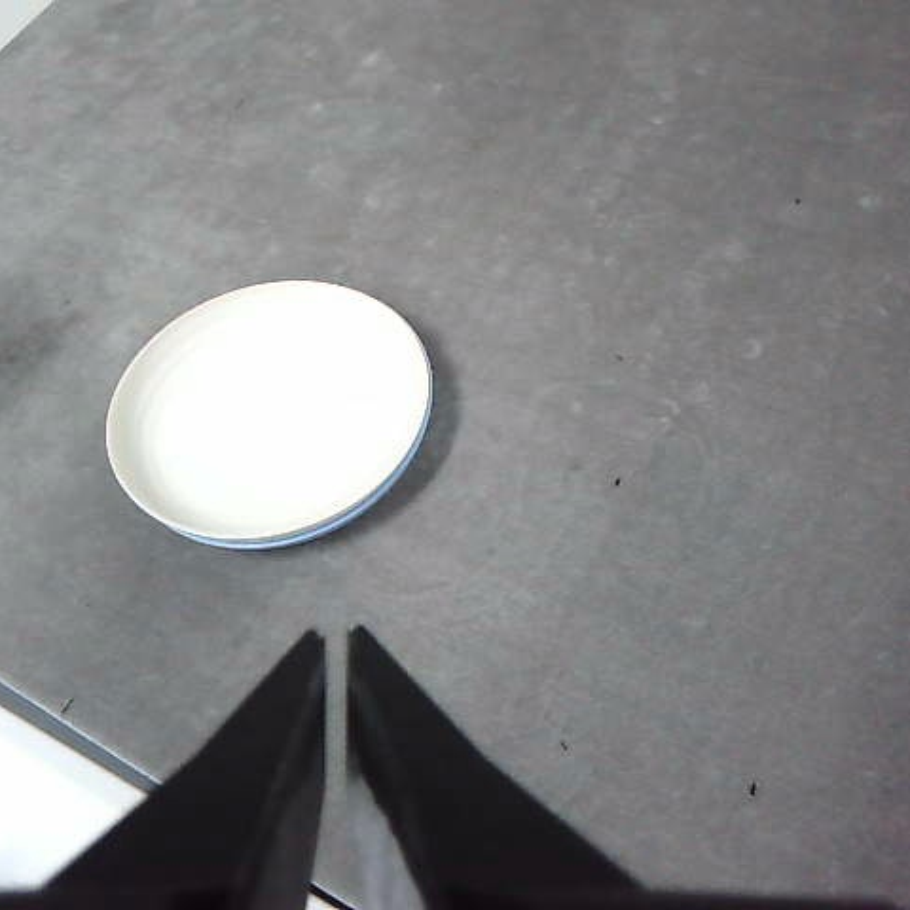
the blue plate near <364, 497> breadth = 21.1 cm
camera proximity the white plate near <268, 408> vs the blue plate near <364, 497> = the blue plate
